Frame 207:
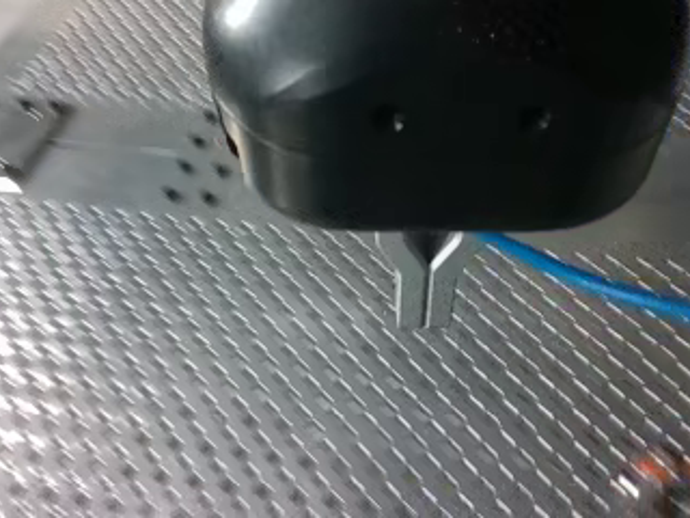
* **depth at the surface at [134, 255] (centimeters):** 48.1
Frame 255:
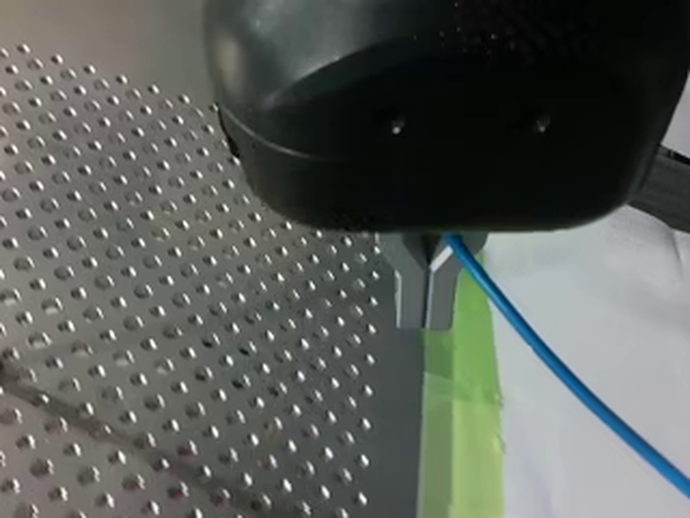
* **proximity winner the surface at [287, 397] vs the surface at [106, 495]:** surface at [106, 495]
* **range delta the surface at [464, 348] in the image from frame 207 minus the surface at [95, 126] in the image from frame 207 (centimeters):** -17.1
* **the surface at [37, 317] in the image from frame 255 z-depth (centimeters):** 33.5
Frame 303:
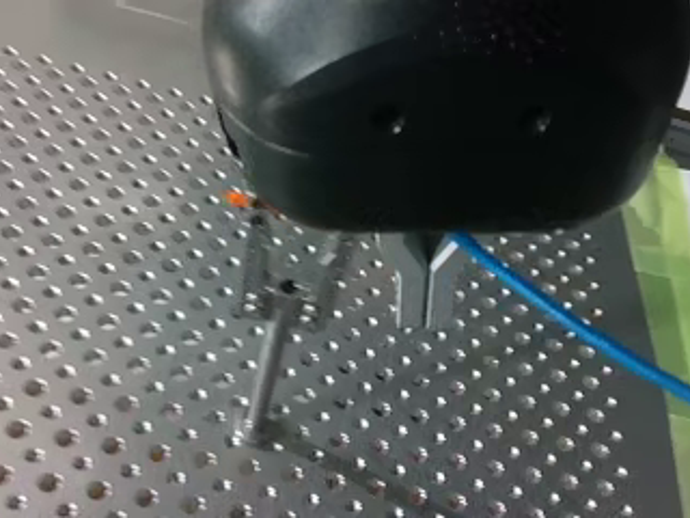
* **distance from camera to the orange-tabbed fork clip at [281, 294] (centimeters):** 21.3
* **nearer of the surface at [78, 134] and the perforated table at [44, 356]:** perforated table at [44, 356]
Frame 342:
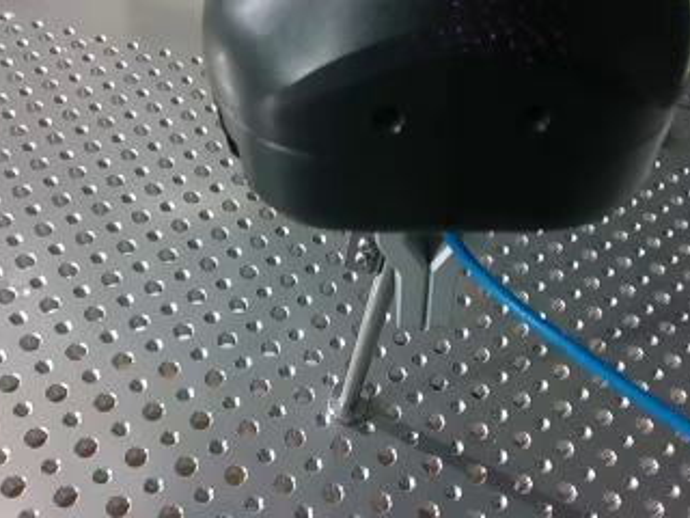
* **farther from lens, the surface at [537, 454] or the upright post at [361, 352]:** surface at [537, 454]
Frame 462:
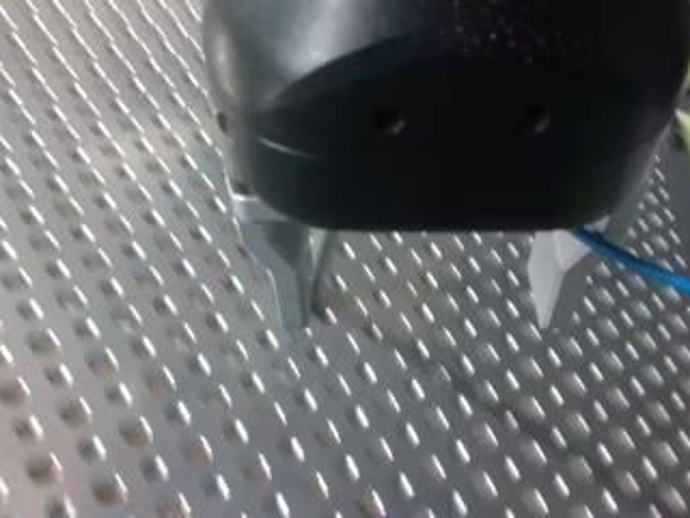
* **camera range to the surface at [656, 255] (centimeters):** 35.6
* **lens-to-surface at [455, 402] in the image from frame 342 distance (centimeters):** 29.9
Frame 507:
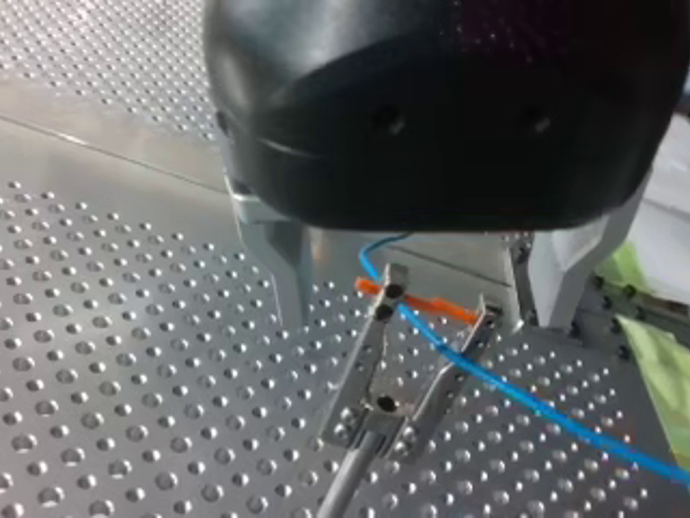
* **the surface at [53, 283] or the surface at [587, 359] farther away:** surface at [587, 359]
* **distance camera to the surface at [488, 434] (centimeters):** 36.3
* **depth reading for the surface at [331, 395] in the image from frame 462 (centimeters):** 24.3
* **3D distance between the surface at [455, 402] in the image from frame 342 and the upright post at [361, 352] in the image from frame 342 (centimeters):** 7.5
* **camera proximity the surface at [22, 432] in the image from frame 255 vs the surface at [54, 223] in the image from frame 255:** surface at [22, 432] in the image from frame 255
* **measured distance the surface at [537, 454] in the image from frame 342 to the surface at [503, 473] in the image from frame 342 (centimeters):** 2.0
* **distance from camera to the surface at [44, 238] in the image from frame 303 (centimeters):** 34.9
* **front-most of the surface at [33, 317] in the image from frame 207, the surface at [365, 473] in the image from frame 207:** surface at [365, 473] in the image from frame 207
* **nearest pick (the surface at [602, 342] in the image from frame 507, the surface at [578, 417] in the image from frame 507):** surface at [578, 417] in the image from frame 507
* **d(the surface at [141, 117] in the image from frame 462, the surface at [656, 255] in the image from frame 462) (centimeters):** 27.9
